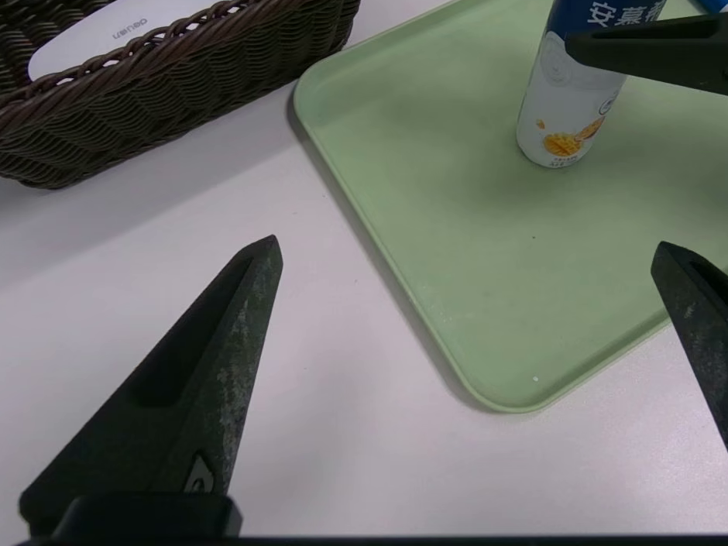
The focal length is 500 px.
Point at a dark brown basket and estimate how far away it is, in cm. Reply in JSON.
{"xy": [125, 90], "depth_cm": 25.8}
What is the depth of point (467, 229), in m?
0.317
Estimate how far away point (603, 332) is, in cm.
29.5
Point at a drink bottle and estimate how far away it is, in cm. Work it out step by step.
Position in the image: (578, 82)
Endpoints: (540, 44), (622, 86)
Span in the image = sqrt((622 - 540)^2 + (86 - 44)^2) = 92 px
Actual span: about 4.7 cm
Depth = focal length * actual span / span in the image = 500 * 4.7 / 92 = 25.5 cm
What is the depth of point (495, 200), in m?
0.324
